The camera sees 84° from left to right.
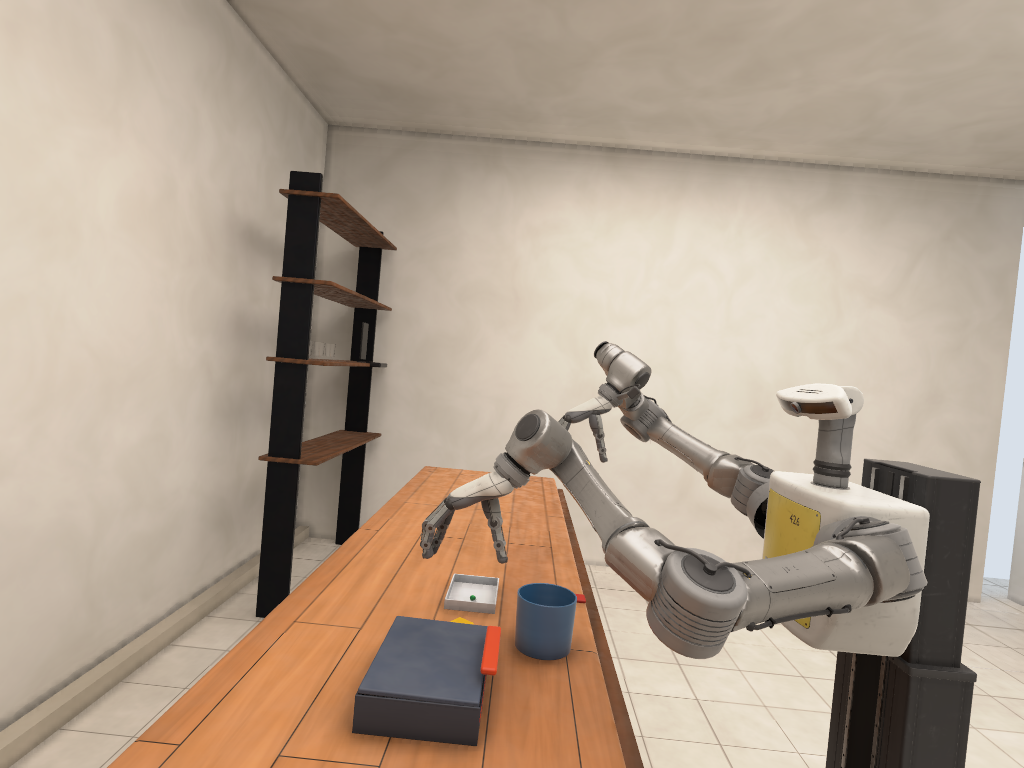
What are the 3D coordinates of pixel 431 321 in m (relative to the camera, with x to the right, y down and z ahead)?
(-0.582, -0.452, 4.134)

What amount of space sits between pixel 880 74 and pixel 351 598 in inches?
133.81

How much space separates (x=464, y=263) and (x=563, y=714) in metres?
3.594

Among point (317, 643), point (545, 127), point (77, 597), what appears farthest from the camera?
point (545, 127)

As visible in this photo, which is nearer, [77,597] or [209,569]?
[77,597]

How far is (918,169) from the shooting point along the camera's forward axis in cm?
397.5

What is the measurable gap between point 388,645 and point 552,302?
11.289 feet

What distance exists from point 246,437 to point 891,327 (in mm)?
4350

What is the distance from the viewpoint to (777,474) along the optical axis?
122.1 centimetres

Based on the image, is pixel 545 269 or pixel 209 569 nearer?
pixel 209 569

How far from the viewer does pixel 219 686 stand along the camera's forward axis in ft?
2.621

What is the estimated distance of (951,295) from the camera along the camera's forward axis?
4.029 metres

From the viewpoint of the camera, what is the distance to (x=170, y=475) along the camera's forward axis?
2627mm

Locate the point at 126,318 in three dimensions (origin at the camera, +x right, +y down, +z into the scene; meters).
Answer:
(-1.518, -0.258, 2.250)

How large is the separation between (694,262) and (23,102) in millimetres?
3634

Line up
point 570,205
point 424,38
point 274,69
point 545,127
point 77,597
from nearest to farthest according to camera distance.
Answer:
point 77,597 < point 424,38 < point 274,69 < point 545,127 < point 570,205

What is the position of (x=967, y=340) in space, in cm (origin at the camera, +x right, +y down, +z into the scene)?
(321.6, -30.7, 403.4)

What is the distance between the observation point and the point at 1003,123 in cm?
323.5

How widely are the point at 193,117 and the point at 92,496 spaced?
5.492 feet

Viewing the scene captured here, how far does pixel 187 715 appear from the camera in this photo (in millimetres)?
731

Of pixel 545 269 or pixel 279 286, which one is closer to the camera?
pixel 279 286

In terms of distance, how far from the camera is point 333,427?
4174 millimetres

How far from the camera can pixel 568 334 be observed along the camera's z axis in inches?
161.80
